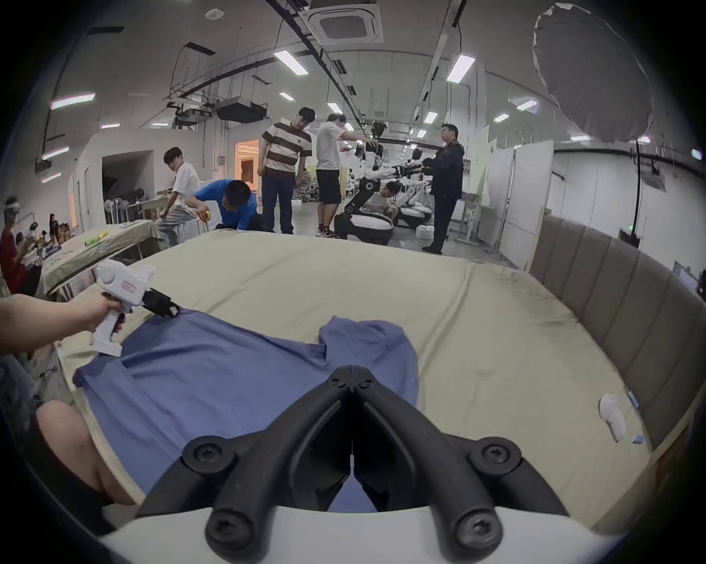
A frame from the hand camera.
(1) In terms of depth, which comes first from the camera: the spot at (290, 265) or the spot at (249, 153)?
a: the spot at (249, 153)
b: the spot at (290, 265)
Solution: b
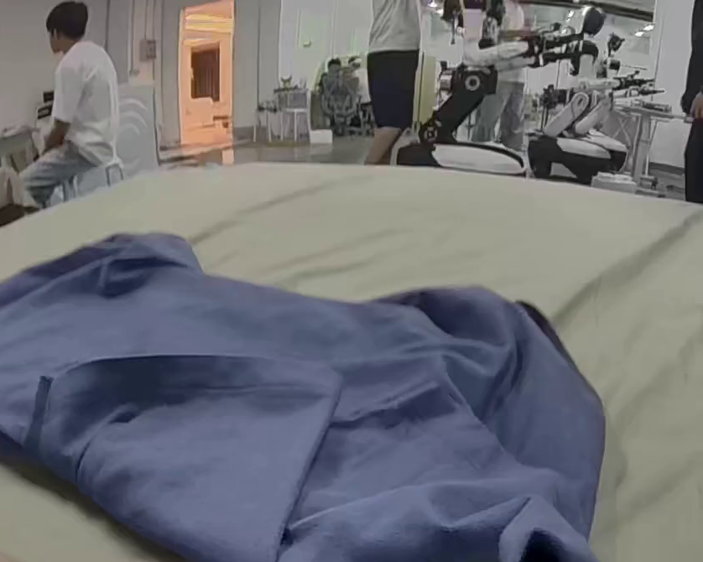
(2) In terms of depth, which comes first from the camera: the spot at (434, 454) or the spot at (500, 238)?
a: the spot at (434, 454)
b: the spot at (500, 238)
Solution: a
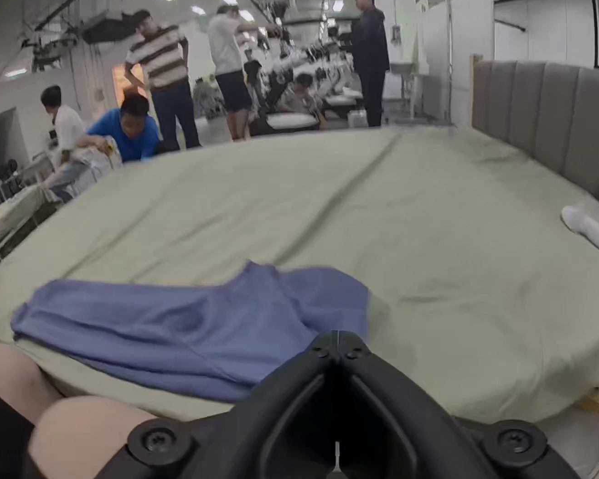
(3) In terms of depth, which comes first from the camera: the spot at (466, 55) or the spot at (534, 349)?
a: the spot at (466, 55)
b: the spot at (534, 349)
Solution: b
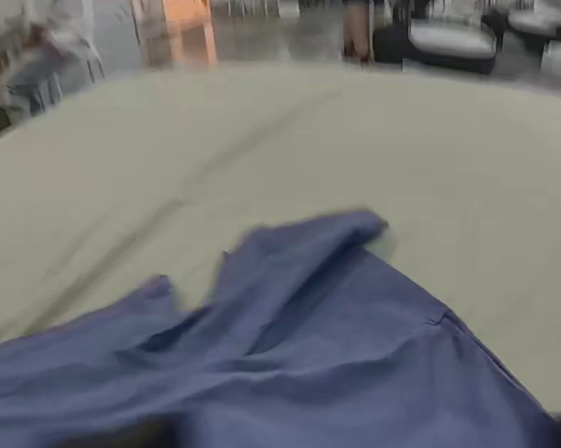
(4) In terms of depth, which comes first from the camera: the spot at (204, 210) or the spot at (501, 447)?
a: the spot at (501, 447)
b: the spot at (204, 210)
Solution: a
